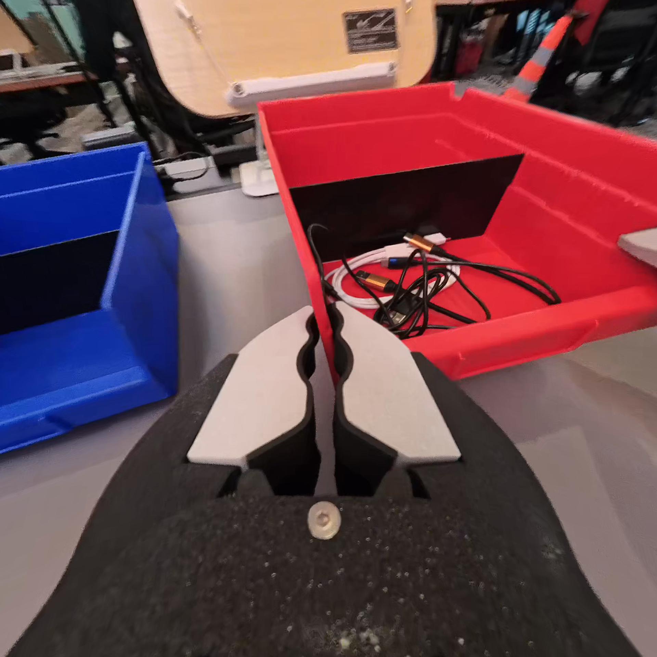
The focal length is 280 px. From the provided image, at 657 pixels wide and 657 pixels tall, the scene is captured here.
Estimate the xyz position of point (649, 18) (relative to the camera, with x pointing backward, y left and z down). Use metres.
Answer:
(-1.797, -2.091, -2.017)

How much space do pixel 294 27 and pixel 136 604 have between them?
478 mm

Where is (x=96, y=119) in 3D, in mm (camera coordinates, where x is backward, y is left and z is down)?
(-3361, 2827, -2548)

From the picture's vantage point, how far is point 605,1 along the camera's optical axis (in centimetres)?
175.4

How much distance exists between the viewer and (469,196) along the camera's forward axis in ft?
0.795

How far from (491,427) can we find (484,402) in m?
0.149

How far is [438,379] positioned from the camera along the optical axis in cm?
8.4

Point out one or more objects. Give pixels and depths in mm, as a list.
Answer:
- red bin (533, 330): 135 mm

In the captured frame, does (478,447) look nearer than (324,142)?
Yes

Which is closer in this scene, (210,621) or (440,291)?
(210,621)

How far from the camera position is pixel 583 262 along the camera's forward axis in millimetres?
196

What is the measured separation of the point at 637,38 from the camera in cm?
185.7

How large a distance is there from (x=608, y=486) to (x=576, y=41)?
10.305ft

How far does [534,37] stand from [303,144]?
18.716ft

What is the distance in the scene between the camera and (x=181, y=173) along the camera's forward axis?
0.506 m

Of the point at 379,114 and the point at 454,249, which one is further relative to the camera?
the point at 379,114

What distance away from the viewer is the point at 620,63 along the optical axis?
1.940 m

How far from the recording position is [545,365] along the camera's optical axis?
0.213 metres
